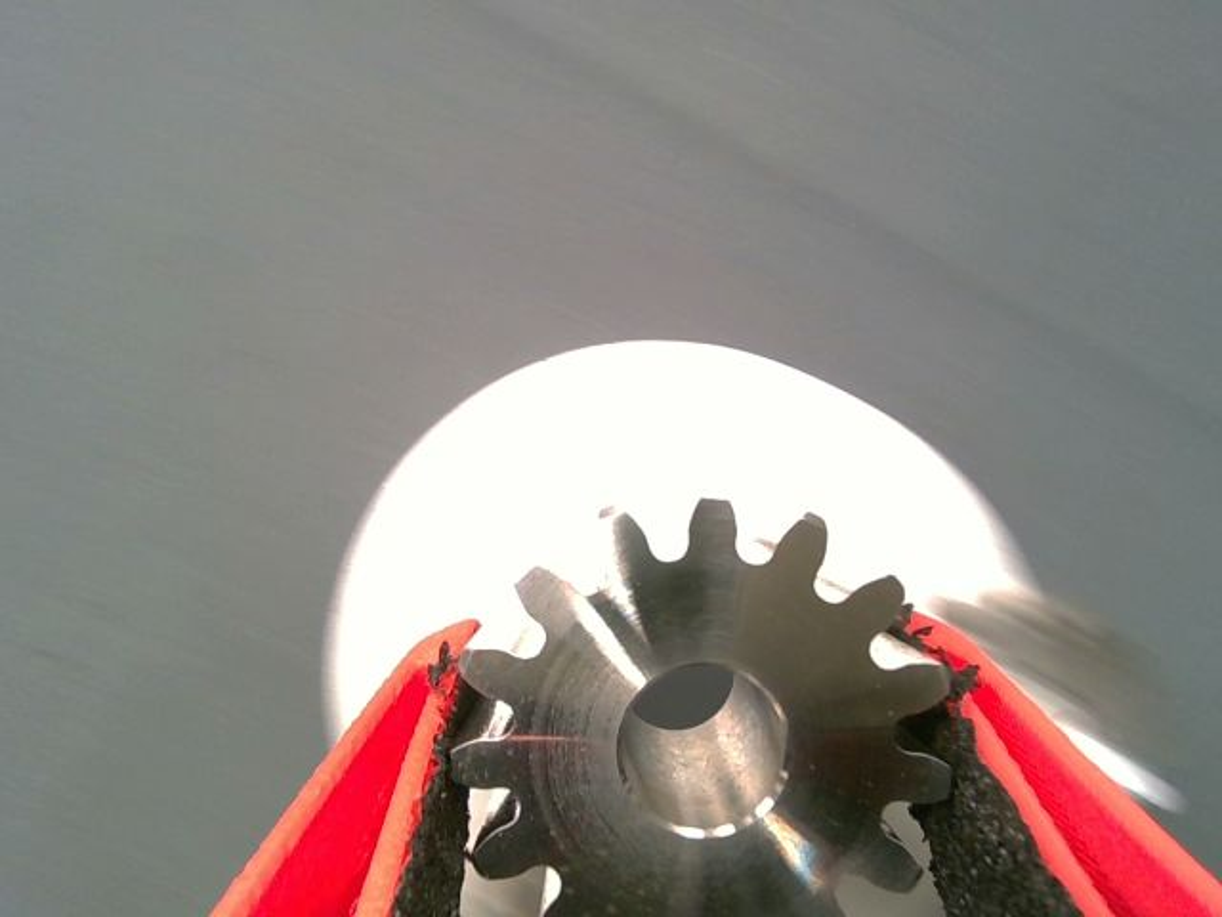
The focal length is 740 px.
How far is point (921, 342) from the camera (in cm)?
16.2
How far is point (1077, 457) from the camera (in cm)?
16.6
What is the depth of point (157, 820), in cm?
14.1
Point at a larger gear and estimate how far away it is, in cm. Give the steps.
Location: (736, 807)
Opposite edges: (512, 708), (928, 708)
Apparent span = 928 - 512 = 416 px
True span ~ 4.1 cm
Depth = focal length * true span / apparent span = 740 * 4.1 / 416 = 7.3 cm
